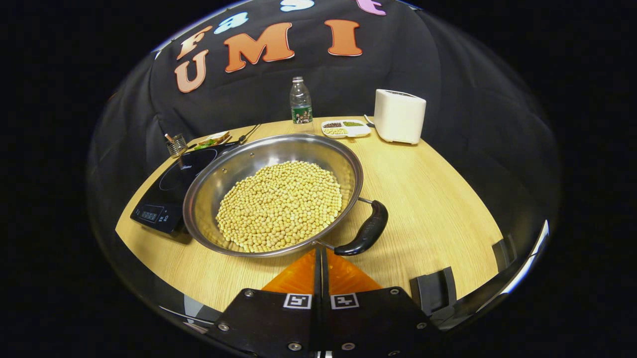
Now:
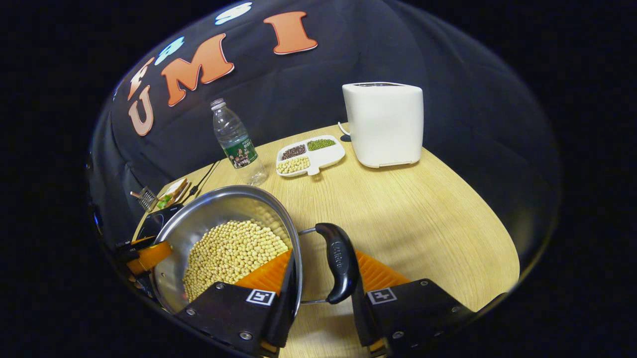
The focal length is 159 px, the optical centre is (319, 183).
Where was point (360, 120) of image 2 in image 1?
[386, 113]
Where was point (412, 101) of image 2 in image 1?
[419, 108]
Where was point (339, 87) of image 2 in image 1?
[373, 90]
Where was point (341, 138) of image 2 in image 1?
[367, 124]
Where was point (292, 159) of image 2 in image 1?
[334, 128]
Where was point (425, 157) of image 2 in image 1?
[422, 143]
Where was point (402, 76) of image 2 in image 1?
[420, 90]
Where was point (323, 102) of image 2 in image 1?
[356, 98]
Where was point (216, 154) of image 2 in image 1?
[257, 120]
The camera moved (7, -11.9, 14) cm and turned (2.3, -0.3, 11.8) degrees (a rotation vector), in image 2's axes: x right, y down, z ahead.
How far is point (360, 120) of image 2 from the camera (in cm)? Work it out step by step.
Match in image 1: (386, 113)
Lens distortion: too large to triangulate
Depth ≈ 21.5 cm
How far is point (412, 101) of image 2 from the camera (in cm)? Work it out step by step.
Match in image 1: (419, 108)
Lens distortion: too large to triangulate
Depth ≈ 16.9 cm
